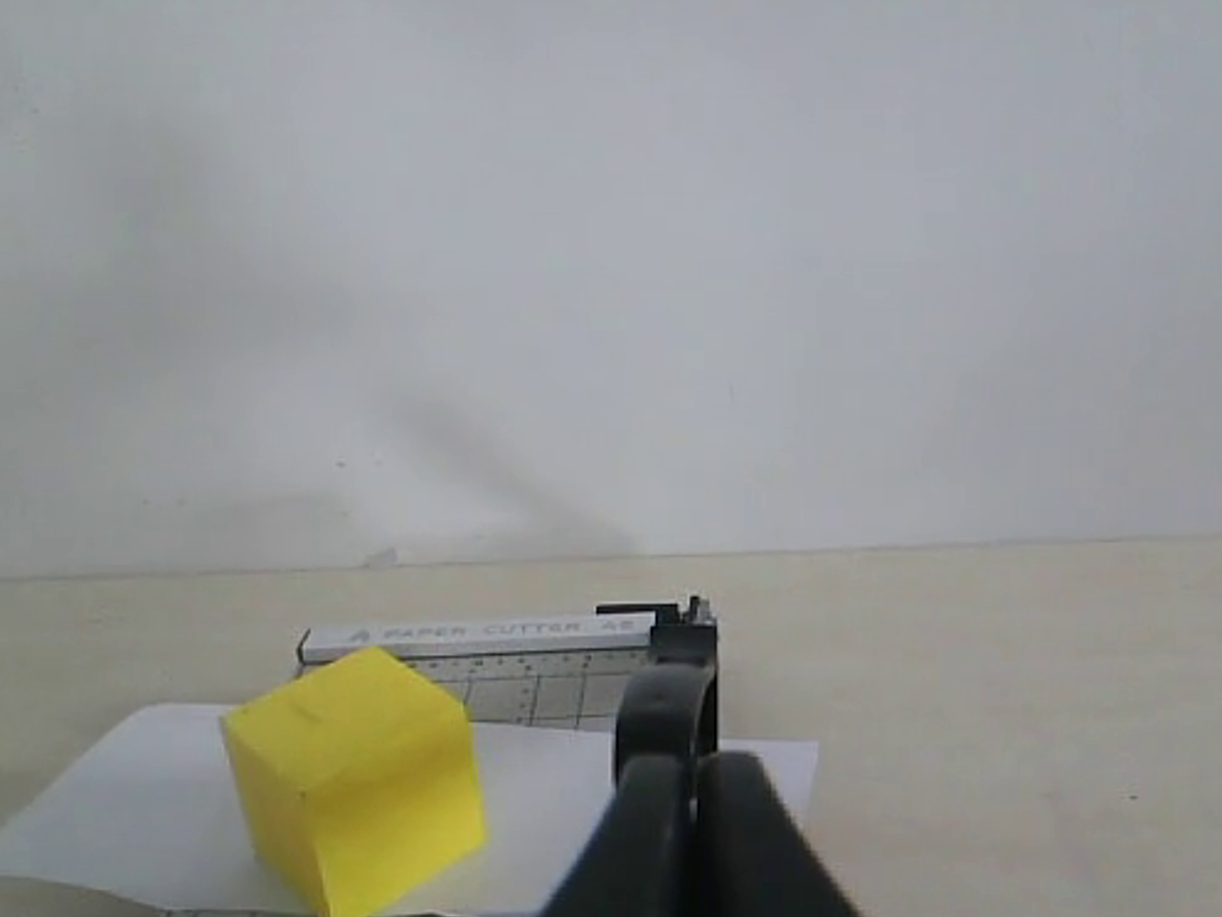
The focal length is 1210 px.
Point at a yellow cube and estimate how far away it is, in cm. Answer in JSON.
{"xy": [351, 762], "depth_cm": 40.0}
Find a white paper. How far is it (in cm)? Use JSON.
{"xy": [144, 824], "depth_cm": 47.1}
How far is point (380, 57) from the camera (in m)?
0.595
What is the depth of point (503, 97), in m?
0.600
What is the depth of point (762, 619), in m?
0.648
